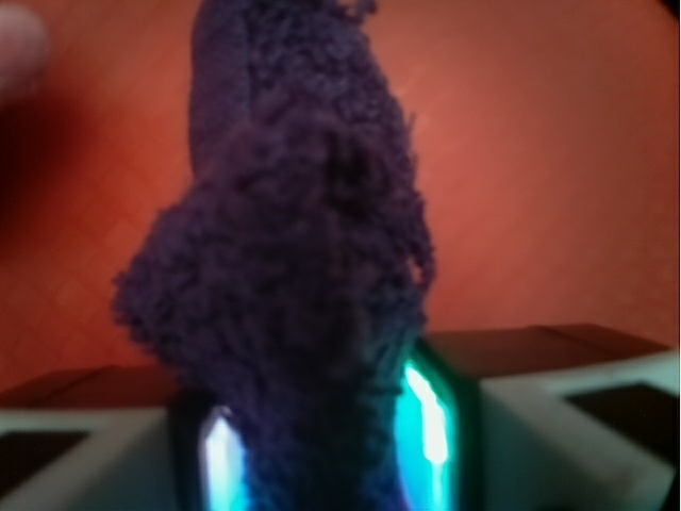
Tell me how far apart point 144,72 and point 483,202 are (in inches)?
3.08

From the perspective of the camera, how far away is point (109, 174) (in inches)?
2.76

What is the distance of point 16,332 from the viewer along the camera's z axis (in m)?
0.070

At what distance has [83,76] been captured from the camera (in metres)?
0.069

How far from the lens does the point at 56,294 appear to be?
70 mm

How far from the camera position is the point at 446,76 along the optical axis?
7.6cm

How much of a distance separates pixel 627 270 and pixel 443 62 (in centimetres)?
6.9

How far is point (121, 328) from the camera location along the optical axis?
7.1 centimetres

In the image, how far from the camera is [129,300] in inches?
2.79

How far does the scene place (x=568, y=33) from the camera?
78 mm

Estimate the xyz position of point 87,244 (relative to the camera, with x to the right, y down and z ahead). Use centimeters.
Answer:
(-4.9, -0.3, 7.0)

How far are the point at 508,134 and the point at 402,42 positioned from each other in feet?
0.103

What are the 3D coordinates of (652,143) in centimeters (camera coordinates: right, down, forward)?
(8.6, -3.1, 8.3)

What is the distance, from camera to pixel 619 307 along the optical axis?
3.28 inches

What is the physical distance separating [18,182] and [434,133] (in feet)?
0.294

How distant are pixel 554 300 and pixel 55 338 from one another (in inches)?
4.43

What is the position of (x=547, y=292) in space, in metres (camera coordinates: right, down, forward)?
(0.053, 0.007, 0.081)
